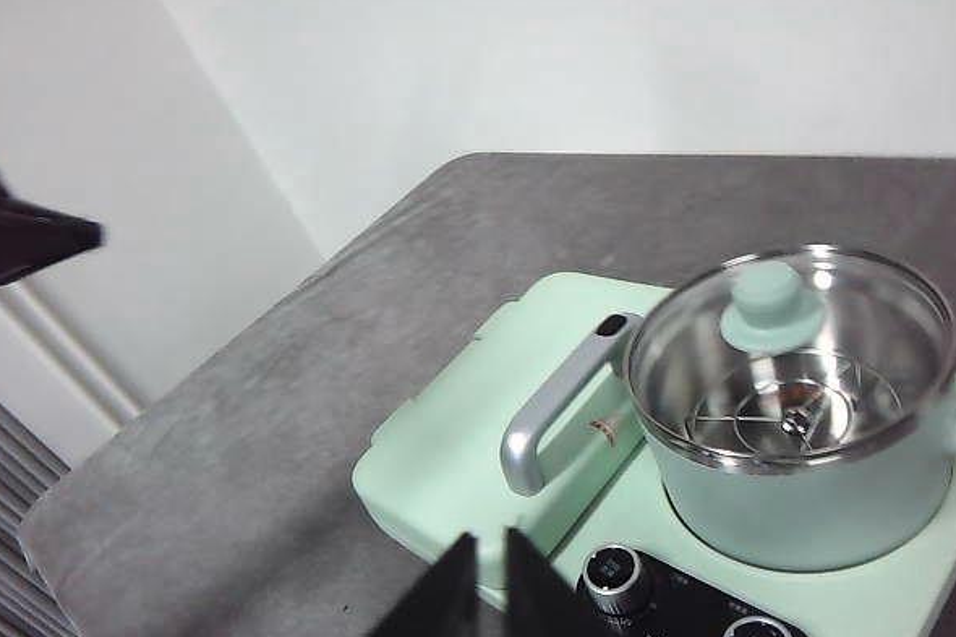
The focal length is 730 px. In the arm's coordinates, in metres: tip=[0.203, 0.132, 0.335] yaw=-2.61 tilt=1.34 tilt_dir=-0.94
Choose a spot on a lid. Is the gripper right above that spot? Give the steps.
Lid: pixel (801, 357)
Spot straight below the gripper: below the image
Error right in the image ≈ 0.102 m
Error up in the image ≈ 0.216 m
Image right, in the arm's axes = (cos(yaw), sin(yaw)) = (cos(-2.61), sin(-2.61)) = (-0.862, -0.507)
Image up, in the arm's axes = (-sin(yaw), cos(yaw)) = (0.507, -0.862)
Move = error right × image right + error up × image up = 0.102 × (-0.862, -0.507) + 0.216 × (0.507, -0.862) = (0.022, -0.238) m
Target = tip + move = (0.203, 0.132) + (0.022, -0.238) = (0.225, -0.106) m
Distance to move = √(0.022² + (-0.238)²) = 0.239 m
Lined up (within 0.02 m)? 0.239 ≥ 0.02, so no
